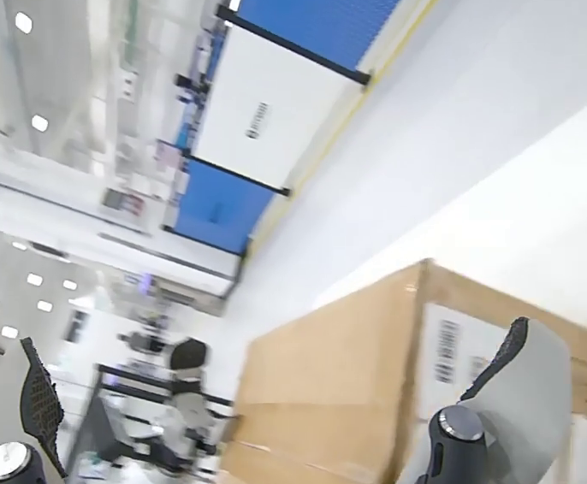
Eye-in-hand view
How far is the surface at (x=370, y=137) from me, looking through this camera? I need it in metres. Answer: approx. 2.938 m
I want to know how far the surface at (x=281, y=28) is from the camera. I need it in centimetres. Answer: approx. 303.7 cm
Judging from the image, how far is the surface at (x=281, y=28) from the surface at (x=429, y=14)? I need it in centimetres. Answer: approx. 97.6 cm
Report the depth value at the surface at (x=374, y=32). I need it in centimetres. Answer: approx. 299.9 cm
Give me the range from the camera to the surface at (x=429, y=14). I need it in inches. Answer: approx. 109.2 in
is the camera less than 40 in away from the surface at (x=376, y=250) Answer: nope
